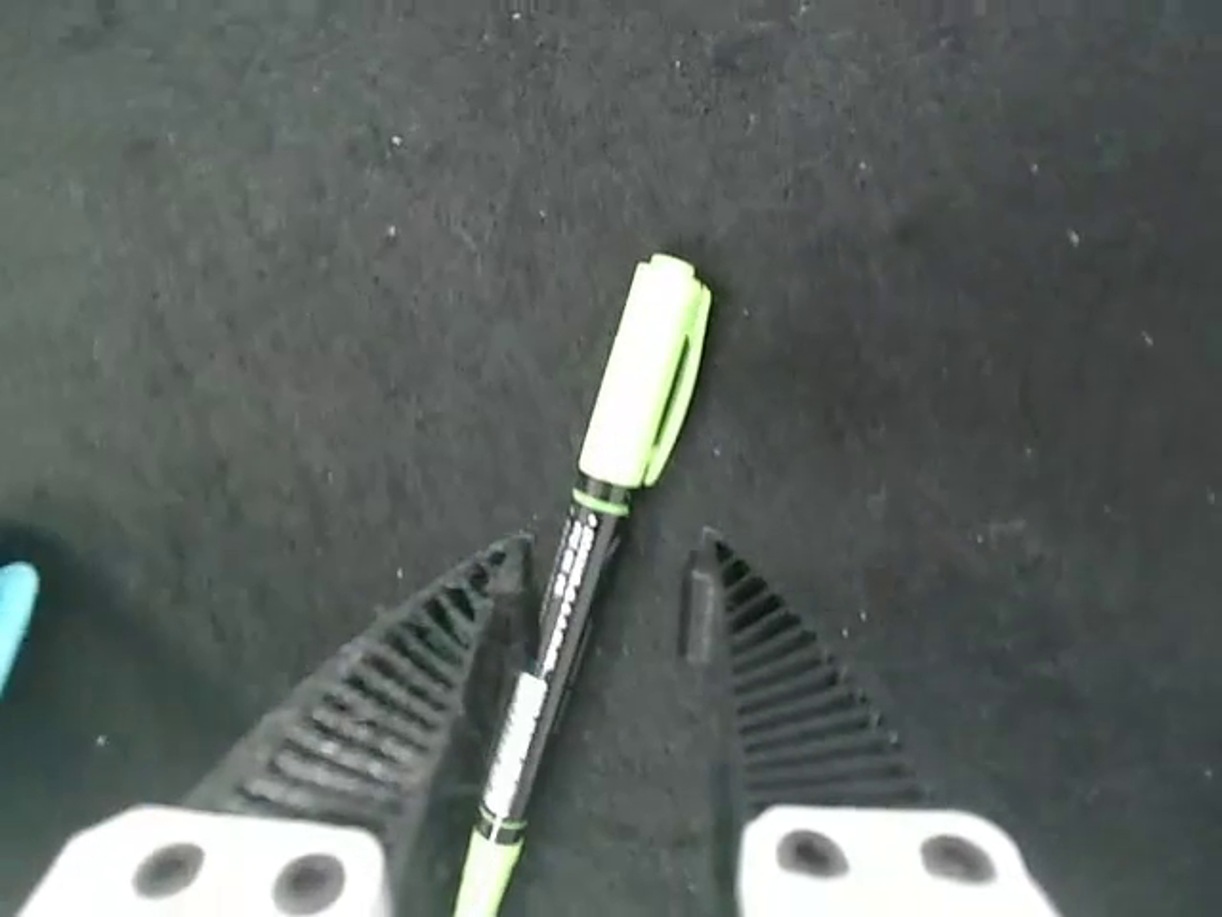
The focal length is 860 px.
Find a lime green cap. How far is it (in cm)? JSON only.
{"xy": [646, 390], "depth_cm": 15.5}
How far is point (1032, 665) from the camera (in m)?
0.15
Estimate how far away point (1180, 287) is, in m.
0.14
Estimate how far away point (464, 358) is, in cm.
17.2
